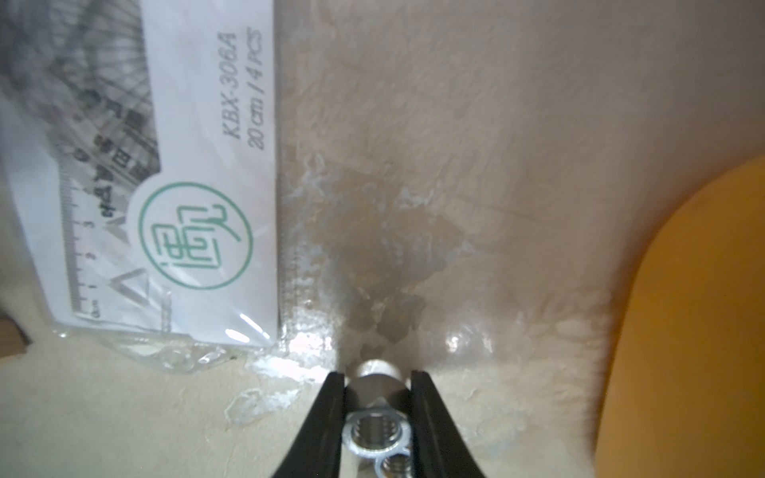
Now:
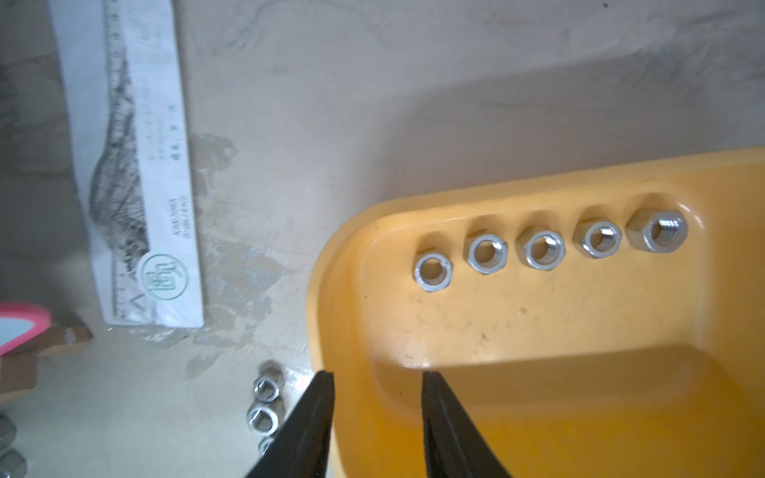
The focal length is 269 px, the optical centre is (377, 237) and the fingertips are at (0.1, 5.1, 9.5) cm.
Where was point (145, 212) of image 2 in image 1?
[148, 66]
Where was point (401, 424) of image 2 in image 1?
out of view
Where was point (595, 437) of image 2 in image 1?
out of view
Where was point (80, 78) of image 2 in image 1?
out of view
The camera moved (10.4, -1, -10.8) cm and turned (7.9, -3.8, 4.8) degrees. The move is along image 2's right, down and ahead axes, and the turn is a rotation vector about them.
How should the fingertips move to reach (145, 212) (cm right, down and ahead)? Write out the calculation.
In image 1: (148, 66)
Lens distortion: small
Corrected for the turn = (148, 66) rotated by (-7.9, 3.8, -4.8) degrees = (180, 137)
Shift in y = 137 − 212 = -75 px
Pixels from centre = 137 − 237 = -100 px
Depth = (focal length × move down − pixels from centre × move ahead) / shift = (269 × (-1) − (-100) × (-10.8)) / (-75) = (-269 − 1080) / (-75) = -1349 / (-75) = 18.0 cm
Right of the camera ≈ -15.6 cm
Down from the camera ≈ -1.5 cm
From the fingertips = (right, down, depth) − fingertips = (-15.6, -1.5, 18.0) − (0.1, 5.1, 9.5) = (-15.7, -6.6, 8.5) cm
Would the fingertips close on that exact spot? no
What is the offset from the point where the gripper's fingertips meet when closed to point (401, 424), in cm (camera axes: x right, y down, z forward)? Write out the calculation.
In image 1: out of view, so can't triangulate
Estimated depth ≈ 19.2 cm
Right of the camera ≈ 1.7 cm
Down from the camera ≈ 12.4 cm
From the fingertips = (right, down, depth) − fingertips = (1.7, 12.4, 19.2) − (0.1, 5.1, 9.5) = (1.6, 7.3, 9.7) cm
Would the fingertips close on that exact spot? no
